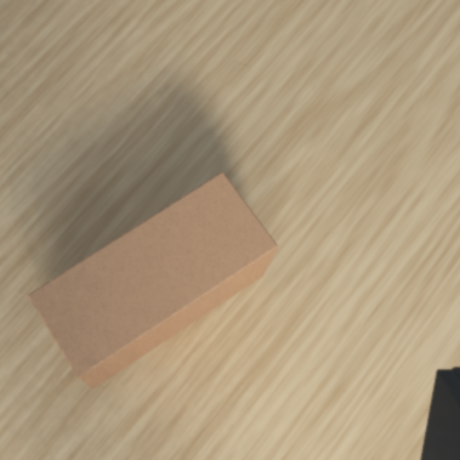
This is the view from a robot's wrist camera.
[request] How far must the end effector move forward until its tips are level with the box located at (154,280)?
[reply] 22.7 centimeters
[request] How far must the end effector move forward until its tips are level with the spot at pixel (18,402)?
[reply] 24.2 centimeters
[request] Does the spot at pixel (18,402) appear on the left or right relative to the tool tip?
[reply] left
